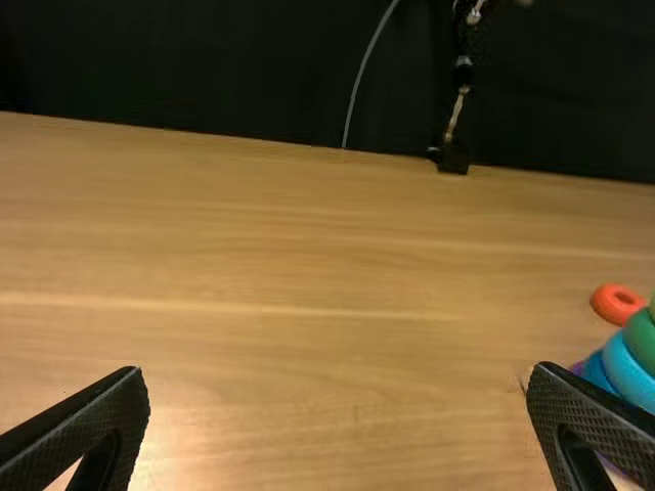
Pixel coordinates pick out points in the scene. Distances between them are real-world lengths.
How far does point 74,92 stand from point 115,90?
0.206 ft

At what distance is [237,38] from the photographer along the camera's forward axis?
60.2 centimetres

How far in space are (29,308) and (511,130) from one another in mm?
753

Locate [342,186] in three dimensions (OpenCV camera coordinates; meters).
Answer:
(0.014, -0.072, 0.505)

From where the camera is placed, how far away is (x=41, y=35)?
1.888ft

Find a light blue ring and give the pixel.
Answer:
[626, 373]

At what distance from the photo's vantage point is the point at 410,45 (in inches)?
24.57

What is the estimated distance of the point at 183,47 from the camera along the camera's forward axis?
0.602 m

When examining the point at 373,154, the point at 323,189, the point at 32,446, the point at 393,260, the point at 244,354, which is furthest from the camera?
the point at 373,154

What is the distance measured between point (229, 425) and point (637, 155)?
891mm

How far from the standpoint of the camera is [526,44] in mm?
652

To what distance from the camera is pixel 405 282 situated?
1.202 ft

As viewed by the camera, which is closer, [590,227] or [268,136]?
[590,227]

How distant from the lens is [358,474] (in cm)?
21.8

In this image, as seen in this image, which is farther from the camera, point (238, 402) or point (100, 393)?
point (238, 402)

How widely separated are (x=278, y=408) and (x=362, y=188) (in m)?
0.324

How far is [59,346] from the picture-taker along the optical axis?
254mm

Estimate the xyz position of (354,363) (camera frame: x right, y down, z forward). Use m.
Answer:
(0.017, 0.084, 0.281)
